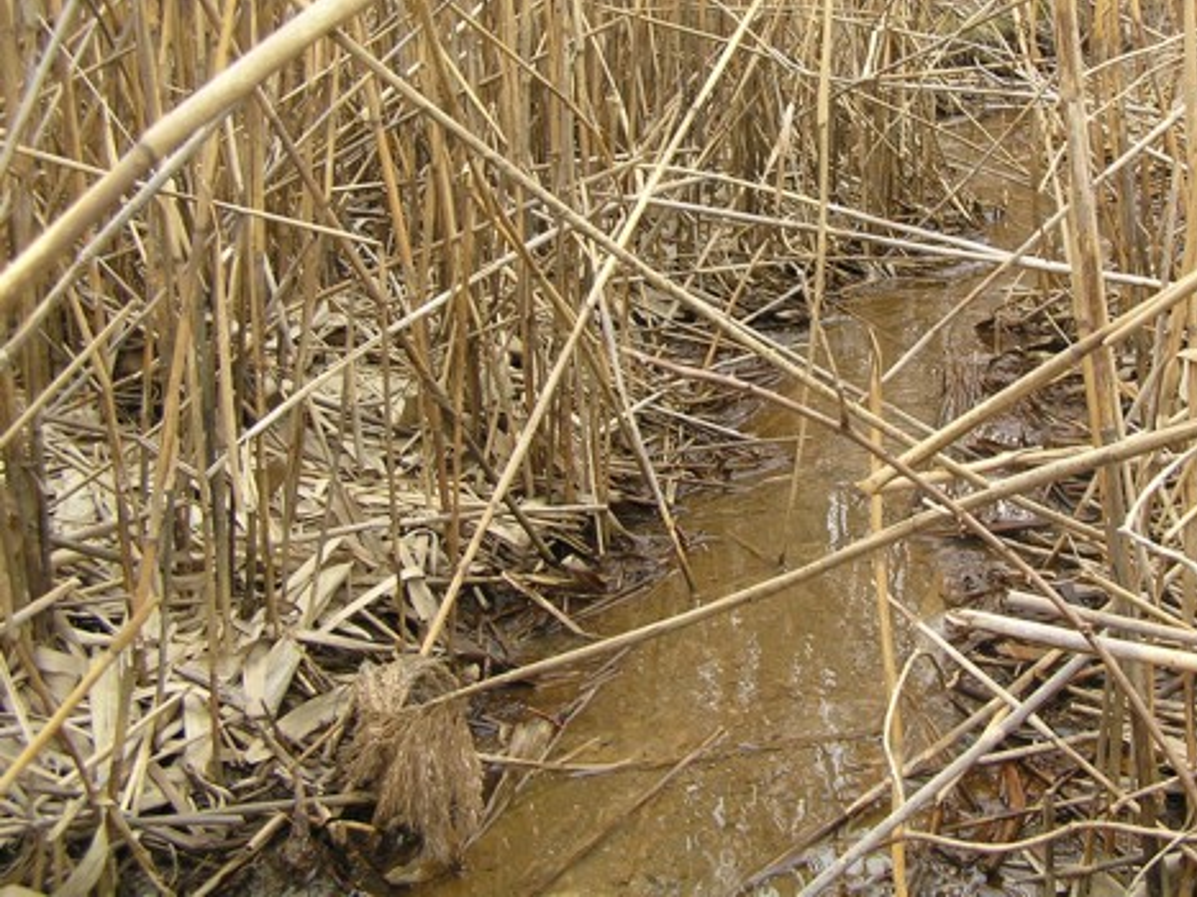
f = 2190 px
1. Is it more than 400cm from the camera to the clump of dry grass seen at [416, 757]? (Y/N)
N
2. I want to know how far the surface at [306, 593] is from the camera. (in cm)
~234.1cm
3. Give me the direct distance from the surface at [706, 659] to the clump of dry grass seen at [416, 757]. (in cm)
~44.8cm
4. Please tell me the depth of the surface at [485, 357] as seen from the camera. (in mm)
~2650mm
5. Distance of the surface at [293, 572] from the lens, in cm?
~239.8cm
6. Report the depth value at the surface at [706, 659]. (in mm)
~2435mm
